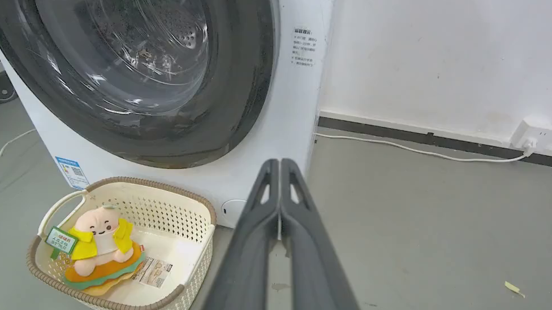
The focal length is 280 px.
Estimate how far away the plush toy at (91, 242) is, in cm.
53.7
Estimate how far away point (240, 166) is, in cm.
51.4
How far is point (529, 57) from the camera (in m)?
0.741
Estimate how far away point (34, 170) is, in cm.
82.0
